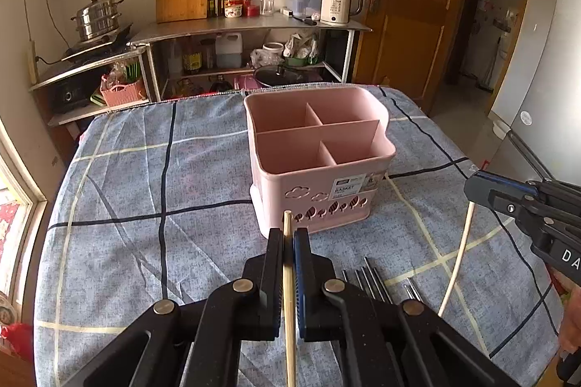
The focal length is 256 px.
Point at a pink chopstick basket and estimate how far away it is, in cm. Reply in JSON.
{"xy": [318, 145], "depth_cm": 26.9}
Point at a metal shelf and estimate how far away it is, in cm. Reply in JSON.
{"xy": [251, 24], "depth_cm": 107.5}
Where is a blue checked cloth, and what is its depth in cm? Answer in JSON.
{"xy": [135, 195], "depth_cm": 31.9}
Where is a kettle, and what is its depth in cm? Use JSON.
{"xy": [338, 2], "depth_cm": 101.9}
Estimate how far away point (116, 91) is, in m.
0.981
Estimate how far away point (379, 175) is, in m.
0.270
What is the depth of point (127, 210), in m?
0.298
